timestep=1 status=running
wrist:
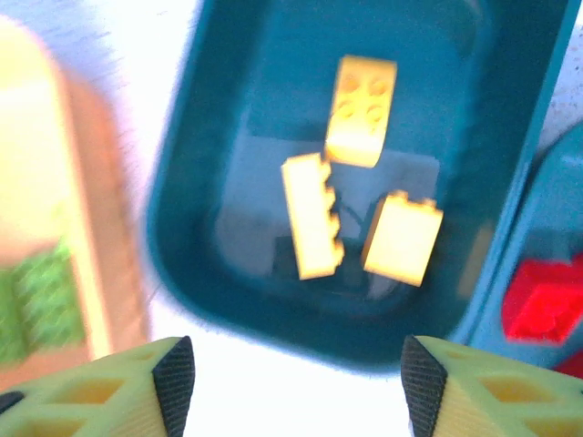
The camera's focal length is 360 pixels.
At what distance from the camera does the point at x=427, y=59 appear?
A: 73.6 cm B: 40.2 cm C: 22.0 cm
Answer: C: 22.0 cm
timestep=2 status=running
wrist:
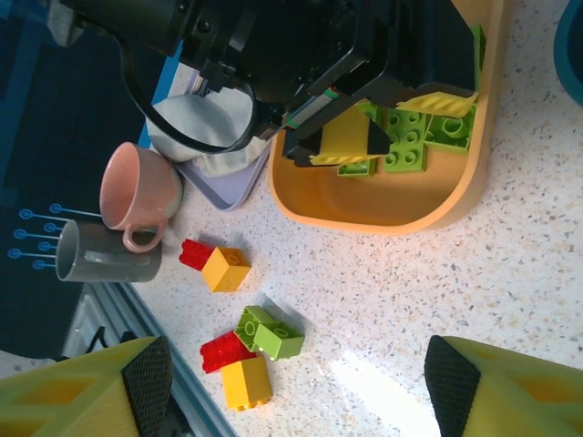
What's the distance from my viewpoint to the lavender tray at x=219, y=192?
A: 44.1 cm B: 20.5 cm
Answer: A: 44.1 cm
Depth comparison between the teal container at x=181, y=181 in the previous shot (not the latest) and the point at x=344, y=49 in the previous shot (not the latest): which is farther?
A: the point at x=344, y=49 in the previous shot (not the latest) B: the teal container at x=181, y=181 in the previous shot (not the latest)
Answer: A: the point at x=344, y=49 in the previous shot (not the latest)
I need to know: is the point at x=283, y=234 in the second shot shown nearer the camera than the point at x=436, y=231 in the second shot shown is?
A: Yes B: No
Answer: B: No
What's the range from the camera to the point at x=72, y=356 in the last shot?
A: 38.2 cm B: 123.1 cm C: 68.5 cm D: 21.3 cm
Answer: C: 68.5 cm
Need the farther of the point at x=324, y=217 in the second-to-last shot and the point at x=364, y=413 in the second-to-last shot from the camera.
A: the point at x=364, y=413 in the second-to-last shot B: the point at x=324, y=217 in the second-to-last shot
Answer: A: the point at x=364, y=413 in the second-to-last shot
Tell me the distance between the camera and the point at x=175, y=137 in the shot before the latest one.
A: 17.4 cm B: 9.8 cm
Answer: A: 17.4 cm
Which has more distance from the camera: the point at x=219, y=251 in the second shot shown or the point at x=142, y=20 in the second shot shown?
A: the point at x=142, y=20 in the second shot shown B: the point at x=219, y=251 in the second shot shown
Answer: B: the point at x=219, y=251 in the second shot shown
